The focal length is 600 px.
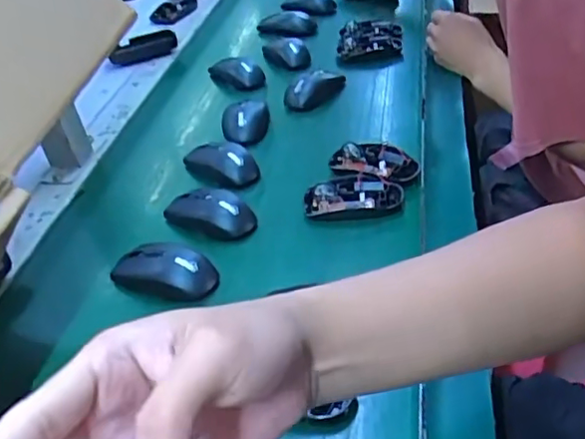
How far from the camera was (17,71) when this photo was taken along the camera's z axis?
1.986 feet

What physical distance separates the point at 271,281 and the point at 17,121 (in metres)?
0.305

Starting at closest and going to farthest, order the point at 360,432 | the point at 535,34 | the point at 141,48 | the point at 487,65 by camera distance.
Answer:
the point at 360,432 < the point at 535,34 < the point at 487,65 < the point at 141,48

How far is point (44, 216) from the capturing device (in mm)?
715

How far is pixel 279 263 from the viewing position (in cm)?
60.2

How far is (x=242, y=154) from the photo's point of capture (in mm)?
727

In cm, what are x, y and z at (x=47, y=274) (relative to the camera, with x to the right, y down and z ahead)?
(-25.0, 5.8, 66.6)

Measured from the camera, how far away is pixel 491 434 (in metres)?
0.422

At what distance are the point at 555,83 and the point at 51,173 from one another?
58.4 centimetres

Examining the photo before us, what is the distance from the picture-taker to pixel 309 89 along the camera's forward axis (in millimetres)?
815

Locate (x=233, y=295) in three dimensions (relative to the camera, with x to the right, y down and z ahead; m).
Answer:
(-0.053, 0.071, 0.573)

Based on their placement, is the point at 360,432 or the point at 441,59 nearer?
the point at 360,432

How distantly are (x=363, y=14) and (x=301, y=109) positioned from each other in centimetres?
34.6

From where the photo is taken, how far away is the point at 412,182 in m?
0.656

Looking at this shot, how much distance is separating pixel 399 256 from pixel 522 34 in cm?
26.8

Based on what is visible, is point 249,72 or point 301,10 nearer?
point 249,72

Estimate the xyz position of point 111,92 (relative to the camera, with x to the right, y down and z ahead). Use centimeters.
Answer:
(-25.5, -18.2, 91.4)

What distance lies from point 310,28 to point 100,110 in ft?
1.262

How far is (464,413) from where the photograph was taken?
434 millimetres

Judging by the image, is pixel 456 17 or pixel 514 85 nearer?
pixel 514 85

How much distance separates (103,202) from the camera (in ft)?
2.442

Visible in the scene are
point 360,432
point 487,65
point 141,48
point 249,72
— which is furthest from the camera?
point 141,48

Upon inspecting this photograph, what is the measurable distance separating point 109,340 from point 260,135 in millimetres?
555
